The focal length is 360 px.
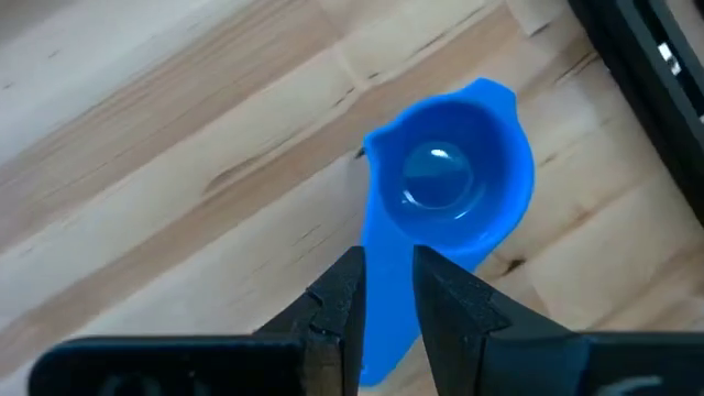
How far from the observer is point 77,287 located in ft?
0.505

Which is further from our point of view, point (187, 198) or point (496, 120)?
point (187, 198)

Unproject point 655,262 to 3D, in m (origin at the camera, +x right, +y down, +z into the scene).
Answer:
(0.147, 0.032, 0.175)

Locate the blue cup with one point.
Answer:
(447, 193)

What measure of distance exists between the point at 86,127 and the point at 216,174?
0.192ft

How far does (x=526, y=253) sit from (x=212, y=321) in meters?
0.149

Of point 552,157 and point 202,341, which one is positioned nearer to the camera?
point 202,341

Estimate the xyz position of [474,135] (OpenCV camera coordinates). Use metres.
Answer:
(0.045, -0.024, 0.138)

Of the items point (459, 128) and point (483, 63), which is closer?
point (459, 128)

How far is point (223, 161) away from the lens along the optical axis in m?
0.158

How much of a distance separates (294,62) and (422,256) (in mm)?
109

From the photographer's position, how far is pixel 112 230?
0.155 meters

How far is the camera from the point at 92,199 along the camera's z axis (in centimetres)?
15.3

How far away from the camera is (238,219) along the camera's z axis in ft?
0.521

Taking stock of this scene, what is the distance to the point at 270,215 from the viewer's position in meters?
0.160

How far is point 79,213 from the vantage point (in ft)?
0.503

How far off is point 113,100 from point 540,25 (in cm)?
19.7

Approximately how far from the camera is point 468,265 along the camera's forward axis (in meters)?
0.137
